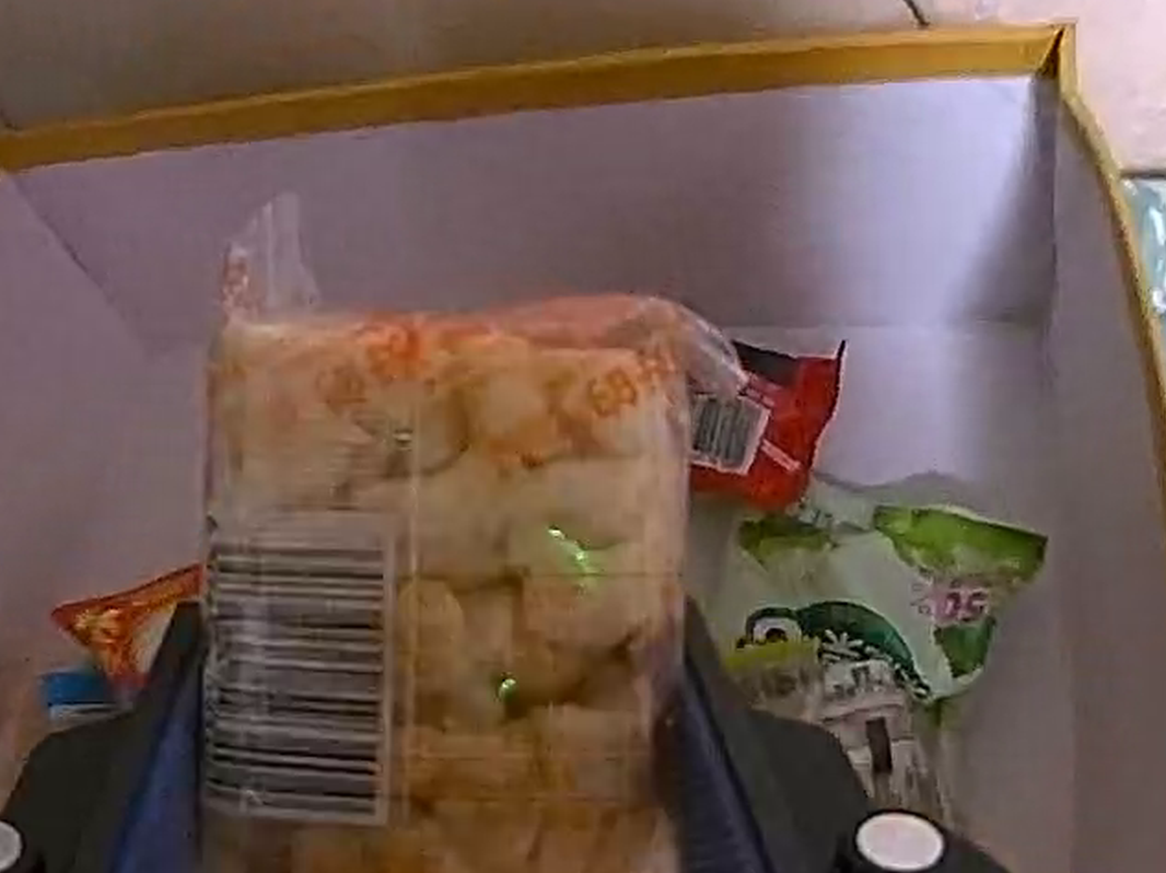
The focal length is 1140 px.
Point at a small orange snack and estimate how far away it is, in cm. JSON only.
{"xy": [441, 566], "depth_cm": 10.6}
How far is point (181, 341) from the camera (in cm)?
41.4
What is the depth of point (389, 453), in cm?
10.9
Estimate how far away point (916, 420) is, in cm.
30.8
